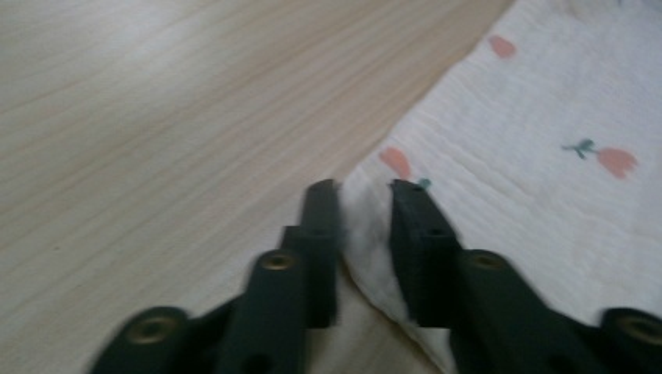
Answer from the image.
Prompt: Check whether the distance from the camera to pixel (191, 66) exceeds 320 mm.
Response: no

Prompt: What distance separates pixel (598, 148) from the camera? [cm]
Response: Roughly 15 cm from the viewpoint.

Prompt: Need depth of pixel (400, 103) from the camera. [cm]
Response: Roughly 15 cm.

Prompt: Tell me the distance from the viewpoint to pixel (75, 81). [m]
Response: 0.13 m, roughly.

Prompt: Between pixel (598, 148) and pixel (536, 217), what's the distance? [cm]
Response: 5 cm

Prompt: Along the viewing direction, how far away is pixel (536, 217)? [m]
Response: Roughly 0.13 m from the viewpoint.

